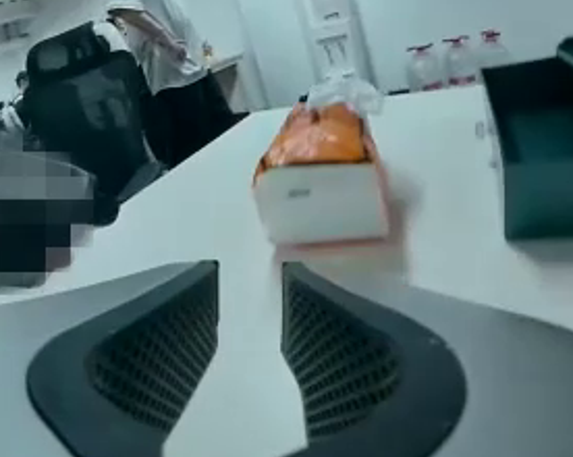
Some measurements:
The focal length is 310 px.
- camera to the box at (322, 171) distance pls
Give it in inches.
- around 8 inches
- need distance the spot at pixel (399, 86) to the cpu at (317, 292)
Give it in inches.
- no cpu in view
